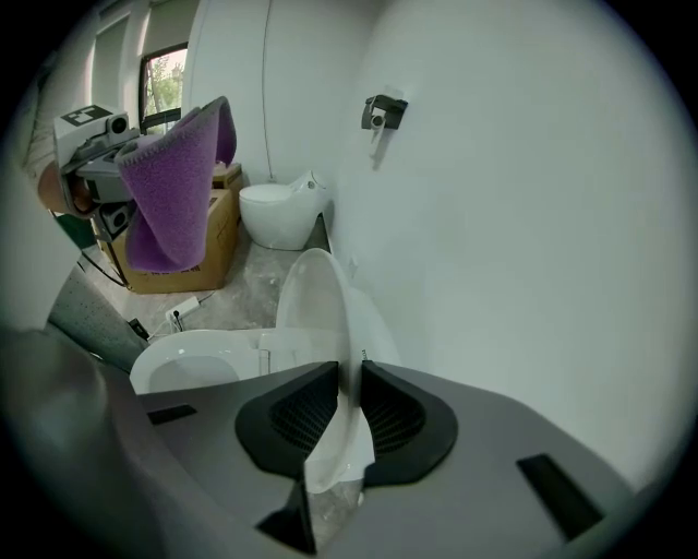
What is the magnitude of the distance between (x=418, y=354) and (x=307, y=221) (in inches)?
42.77

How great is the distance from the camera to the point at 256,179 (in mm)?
1365

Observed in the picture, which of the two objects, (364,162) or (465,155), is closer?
(465,155)

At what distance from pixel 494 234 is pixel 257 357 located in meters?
0.576

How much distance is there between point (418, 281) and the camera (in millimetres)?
415

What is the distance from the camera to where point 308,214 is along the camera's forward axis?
109.0cm

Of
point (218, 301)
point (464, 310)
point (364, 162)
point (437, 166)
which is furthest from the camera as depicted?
point (218, 301)

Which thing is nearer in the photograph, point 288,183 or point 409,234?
point 409,234

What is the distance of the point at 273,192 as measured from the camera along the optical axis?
3.422ft

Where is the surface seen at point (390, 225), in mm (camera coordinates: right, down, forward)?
(141, -193, 535)

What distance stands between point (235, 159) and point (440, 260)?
6.247 ft

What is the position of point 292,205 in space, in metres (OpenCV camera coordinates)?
(-0.377, -0.508, 1.009)

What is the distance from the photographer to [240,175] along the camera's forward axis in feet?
4.092

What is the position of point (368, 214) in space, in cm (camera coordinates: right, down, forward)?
(8.3, -30.1, 70.0)

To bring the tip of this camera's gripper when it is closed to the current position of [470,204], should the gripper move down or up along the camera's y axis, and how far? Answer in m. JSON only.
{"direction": "up", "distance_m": 0.205}

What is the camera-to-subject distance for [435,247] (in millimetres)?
357

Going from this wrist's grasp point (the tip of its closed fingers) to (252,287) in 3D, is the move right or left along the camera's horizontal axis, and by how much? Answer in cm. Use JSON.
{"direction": "left", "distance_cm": 63.3}

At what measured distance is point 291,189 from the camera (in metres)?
1.123

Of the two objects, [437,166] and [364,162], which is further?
[364,162]

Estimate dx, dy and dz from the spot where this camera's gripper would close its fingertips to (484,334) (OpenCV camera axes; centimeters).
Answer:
(25.1, 4.2, 13.4)

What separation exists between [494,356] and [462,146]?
41.9 cm

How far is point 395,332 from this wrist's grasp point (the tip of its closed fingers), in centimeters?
44.0

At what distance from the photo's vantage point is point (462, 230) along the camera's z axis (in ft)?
0.939

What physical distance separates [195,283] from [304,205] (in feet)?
2.800

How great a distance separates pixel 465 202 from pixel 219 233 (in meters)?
1.230

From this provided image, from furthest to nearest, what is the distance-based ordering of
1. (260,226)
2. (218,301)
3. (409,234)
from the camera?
(260,226) → (218,301) → (409,234)

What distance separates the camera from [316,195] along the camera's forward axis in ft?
3.360
